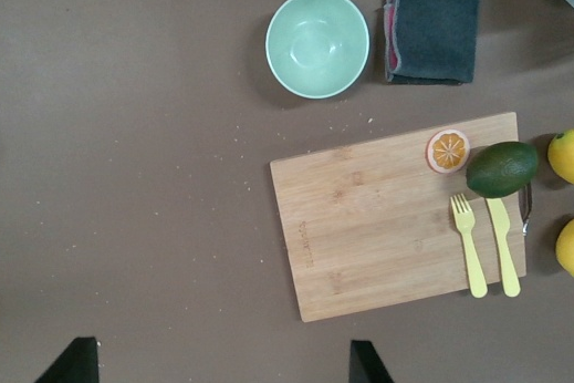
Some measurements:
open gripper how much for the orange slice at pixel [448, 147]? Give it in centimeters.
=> 5.7 centimeters.
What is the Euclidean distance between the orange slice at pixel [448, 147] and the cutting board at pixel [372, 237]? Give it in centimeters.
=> 15.4 centimeters.
